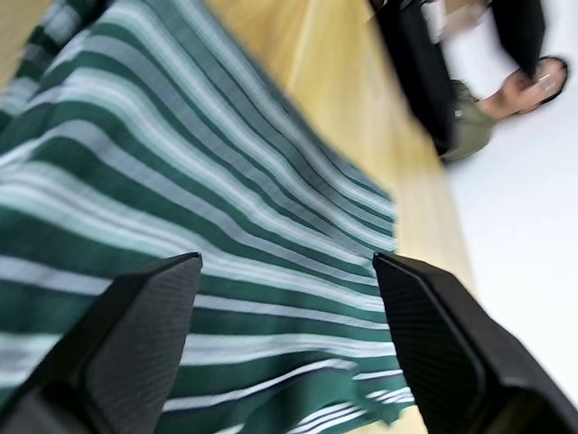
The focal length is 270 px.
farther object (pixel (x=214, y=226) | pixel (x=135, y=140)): pixel (x=214, y=226)
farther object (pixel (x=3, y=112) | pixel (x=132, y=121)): pixel (x=132, y=121)
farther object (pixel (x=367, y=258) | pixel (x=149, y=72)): pixel (x=367, y=258)
